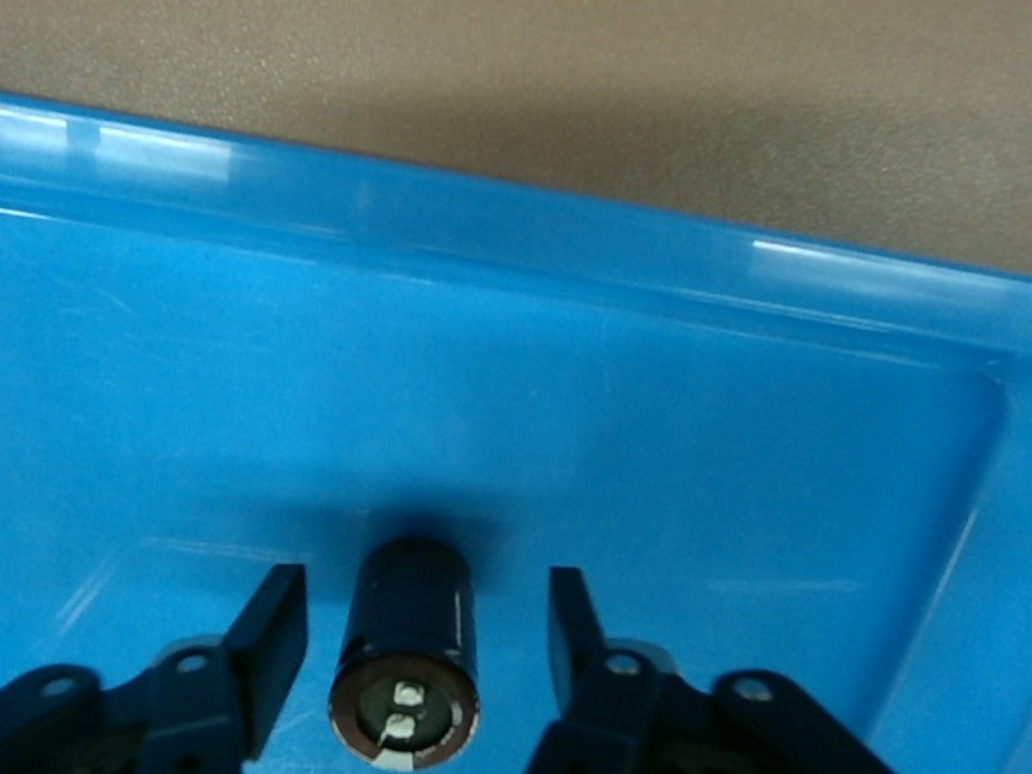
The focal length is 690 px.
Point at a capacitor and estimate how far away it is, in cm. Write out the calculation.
Pixel: (410, 653)
Opposite edges: (342, 653), (474, 653)
Apparent span = 474 - 342 = 132 px
True span ≈ 2.7 cm
Depth = focal length × true span / apparent span = 690 × 2.7 / 132 = 14.1 cm
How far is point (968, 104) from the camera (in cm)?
14.4
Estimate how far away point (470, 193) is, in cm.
11.9
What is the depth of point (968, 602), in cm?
17.3
